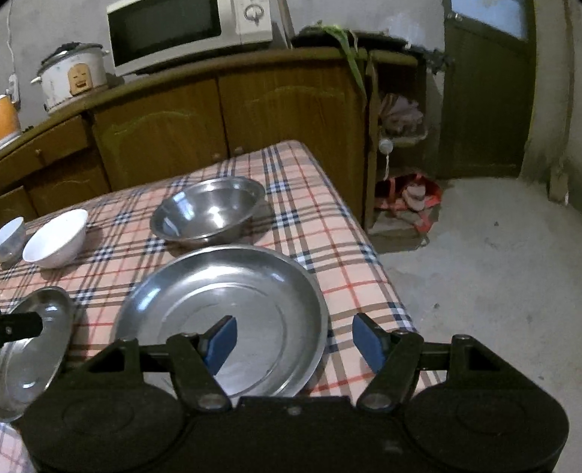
Depth-wise, point 318,185 or point 403,118: which comes first?
Answer: point 318,185
Depth-wise, point 395,240 or point 168,140: which comes first?
Answer: point 168,140
Depth-wise, point 133,427 or point 315,351: which comes first?
Answer: point 133,427
the camera and point 255,103 less than 10 inches apart? Reply YES or NO.
Answer: NO
